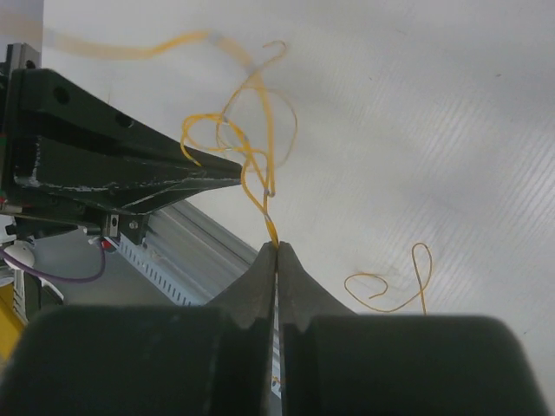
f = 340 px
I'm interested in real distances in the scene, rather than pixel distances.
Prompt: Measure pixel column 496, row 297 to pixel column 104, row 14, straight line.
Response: Best guess: 0.600m.

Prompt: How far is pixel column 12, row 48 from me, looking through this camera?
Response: 0.151m from the camera.

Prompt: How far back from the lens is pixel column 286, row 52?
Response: Around 0.352m.

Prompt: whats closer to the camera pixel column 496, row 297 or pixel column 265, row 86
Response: Closer: pixel column 496, row 297

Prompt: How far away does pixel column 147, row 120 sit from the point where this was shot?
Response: I'd estimate 0.473m.

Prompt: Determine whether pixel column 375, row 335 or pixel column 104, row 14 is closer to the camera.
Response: The nearer one is pixel column 375, row 335.

